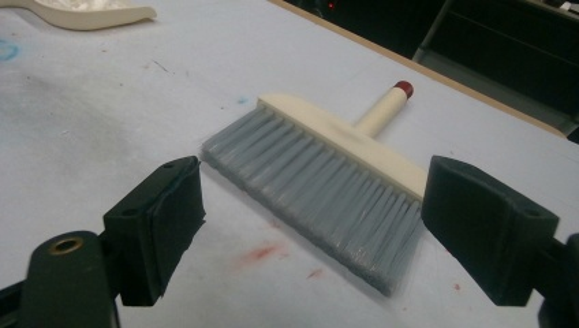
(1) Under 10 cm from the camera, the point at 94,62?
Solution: No
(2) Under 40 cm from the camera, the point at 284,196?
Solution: Yes
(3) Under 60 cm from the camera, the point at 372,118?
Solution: Yes
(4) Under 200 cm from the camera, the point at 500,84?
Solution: Yes
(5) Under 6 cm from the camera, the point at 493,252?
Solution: No
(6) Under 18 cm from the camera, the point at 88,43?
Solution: No
